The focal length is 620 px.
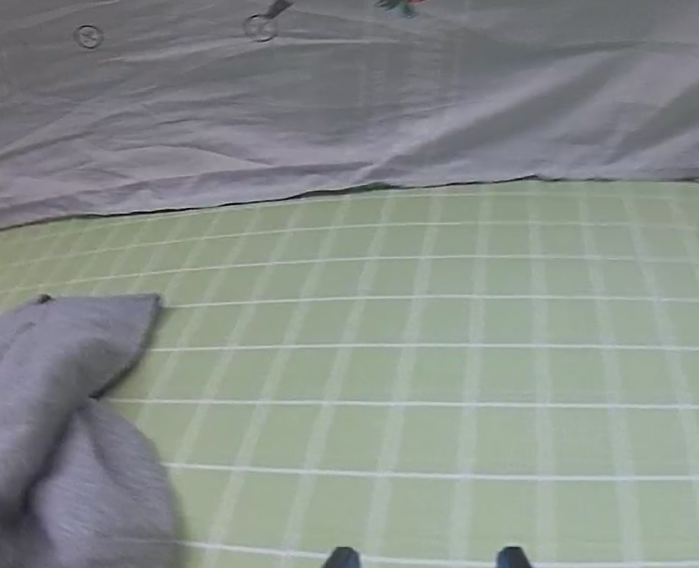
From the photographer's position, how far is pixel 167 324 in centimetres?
42.3

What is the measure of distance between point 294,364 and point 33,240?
413 mm

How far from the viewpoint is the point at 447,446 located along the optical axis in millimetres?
287

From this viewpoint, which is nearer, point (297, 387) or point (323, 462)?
point (323, 462)

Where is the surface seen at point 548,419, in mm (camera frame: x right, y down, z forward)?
(96, 64, 288)

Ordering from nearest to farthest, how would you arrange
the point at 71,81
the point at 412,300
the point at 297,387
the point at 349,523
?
the point at 349,523 < the point at 297,387 < the point at 412,300 < the point at 71,81

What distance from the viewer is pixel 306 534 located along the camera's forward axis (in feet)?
0.853

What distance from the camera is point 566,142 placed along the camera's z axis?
49.6 cm

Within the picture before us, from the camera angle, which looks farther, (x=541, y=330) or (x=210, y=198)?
(x=210, y=198)

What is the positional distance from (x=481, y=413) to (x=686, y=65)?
1.141 ft

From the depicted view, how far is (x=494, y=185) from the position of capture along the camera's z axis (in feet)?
1.657

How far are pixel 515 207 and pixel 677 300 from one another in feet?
0.511

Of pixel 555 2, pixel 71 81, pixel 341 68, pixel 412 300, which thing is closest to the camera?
pixel 412 300

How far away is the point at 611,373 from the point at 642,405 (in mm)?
28

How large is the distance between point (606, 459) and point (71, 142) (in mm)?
600

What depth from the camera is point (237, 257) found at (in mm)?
478

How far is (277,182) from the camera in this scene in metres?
0.557

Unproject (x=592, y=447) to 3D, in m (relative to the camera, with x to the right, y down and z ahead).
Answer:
(0.112, 0.074, 0.268)

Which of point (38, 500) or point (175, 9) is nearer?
point (38, 500)

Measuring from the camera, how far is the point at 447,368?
1.100 feet

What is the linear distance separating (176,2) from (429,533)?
0.484 metres

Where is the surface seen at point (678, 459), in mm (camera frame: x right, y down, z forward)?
(151, 77, 252)

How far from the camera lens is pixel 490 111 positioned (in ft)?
1.644
